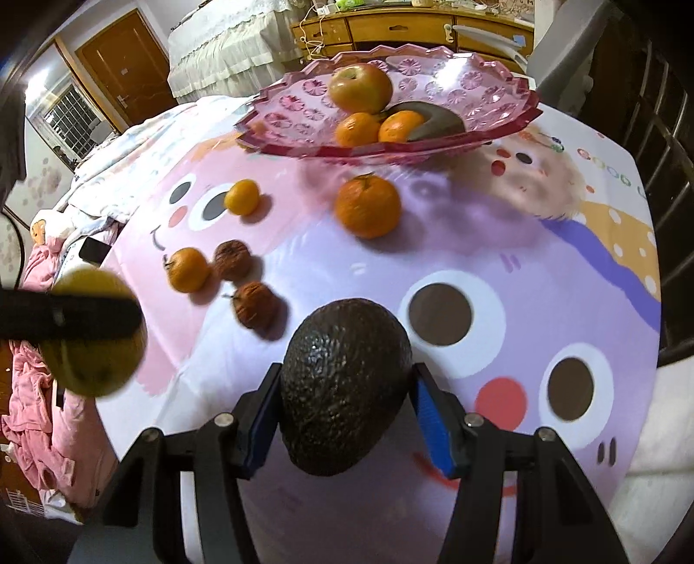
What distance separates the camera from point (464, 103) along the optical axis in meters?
0.204

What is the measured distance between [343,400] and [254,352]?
10.2 cm

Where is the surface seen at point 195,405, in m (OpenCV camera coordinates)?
(-0.115, 0.080, 0.164)

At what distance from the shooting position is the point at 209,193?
267 mm

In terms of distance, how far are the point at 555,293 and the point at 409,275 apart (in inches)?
4.07

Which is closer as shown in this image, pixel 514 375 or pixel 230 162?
pixel 514 375

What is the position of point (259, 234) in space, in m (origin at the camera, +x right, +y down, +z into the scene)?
(-0.075, -0.054, 0.213)

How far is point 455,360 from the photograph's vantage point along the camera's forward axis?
13.9 centimetres

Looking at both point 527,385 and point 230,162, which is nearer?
point 527,385

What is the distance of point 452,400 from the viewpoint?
0.088m

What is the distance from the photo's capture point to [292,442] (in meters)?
0.092

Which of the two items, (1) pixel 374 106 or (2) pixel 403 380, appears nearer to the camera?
(2) pixel 403 380

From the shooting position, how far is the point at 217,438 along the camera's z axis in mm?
65

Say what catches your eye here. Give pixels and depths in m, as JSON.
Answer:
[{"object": "tablecloth", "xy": [542, 243], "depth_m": 0.152}]

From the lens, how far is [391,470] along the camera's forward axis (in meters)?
0.123

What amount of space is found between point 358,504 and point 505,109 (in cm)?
31.4

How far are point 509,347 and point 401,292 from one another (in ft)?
0.249

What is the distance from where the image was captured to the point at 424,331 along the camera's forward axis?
0.150 meters
